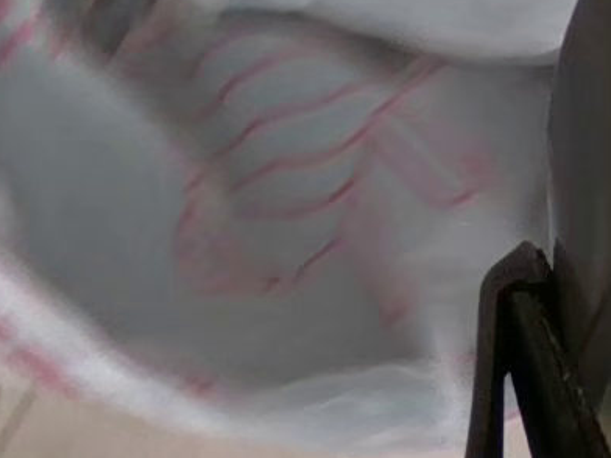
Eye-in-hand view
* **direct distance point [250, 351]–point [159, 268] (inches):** 1.3
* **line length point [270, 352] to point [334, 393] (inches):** 0.8
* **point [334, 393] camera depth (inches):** 9.7
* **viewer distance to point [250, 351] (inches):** 10.0
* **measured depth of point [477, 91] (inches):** 10.9
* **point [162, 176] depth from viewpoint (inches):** 11.2
